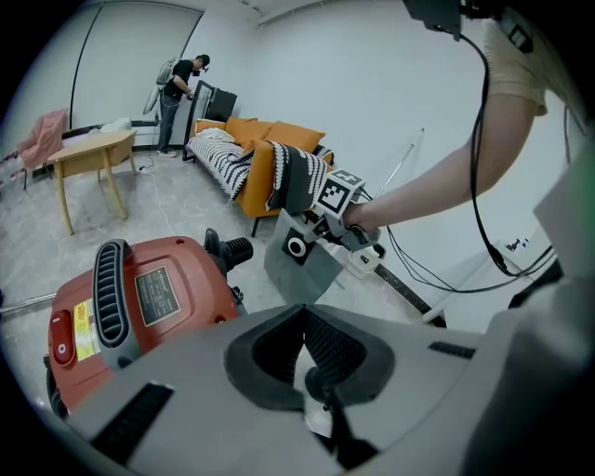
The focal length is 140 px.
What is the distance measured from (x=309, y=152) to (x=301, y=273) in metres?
0.92

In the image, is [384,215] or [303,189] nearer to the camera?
[384,215]

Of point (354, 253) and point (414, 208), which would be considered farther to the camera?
point (354, 253)

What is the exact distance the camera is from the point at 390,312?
774 mm

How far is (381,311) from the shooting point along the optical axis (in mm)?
761

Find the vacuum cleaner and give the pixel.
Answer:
(140, 307)

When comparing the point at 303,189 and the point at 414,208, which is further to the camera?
the point at 303,189

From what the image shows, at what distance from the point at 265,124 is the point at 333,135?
0.66m

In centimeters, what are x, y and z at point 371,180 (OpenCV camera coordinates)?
(52.9, -42.0, 93.5)

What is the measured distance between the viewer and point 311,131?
35.60 inches

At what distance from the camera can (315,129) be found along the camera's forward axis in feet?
3.53

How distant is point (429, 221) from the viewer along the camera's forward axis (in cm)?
75.9

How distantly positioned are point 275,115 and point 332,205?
1714 millimetres

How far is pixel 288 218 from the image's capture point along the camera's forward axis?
0.42 meters

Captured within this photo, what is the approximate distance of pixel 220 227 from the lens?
2.697 feet

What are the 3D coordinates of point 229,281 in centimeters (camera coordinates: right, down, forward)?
(-32.0, 19.8, 58.1)

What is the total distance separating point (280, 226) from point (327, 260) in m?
0.19

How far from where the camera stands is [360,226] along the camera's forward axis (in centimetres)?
27.4
